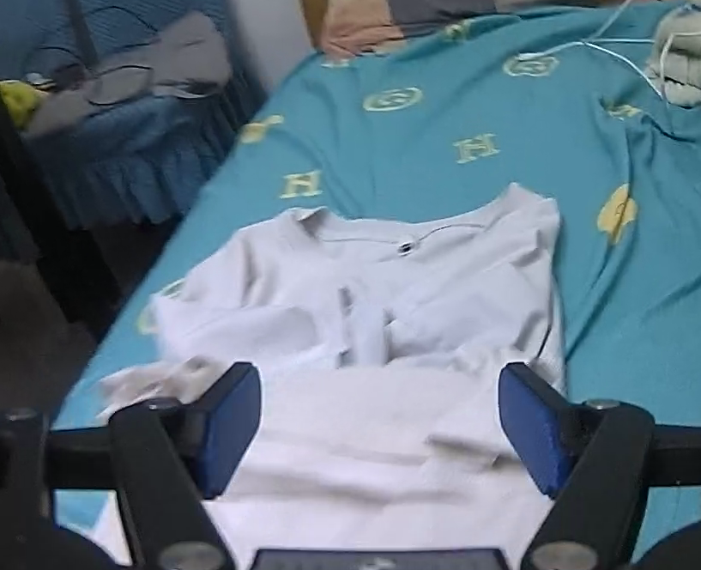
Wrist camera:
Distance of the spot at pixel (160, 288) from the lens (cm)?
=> 61.1
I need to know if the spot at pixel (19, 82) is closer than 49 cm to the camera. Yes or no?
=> no
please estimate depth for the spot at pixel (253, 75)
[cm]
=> 140.6
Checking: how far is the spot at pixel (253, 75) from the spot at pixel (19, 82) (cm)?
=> 53.9
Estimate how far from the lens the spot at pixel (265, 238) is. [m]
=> 0.556
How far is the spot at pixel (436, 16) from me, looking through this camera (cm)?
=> 91.5
